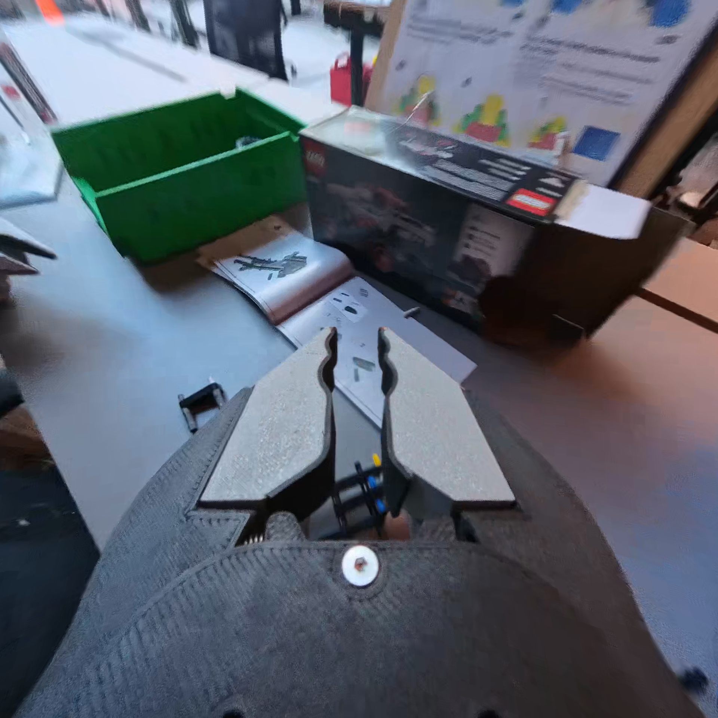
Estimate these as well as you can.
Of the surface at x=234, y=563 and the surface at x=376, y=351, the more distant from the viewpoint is the surface at x=376, y=351.
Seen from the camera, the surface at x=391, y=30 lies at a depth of 35.7 centimeters.
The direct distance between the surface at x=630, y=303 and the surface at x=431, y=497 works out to 45.8 centimeters.
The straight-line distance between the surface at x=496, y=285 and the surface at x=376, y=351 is 13.5 centimeters.
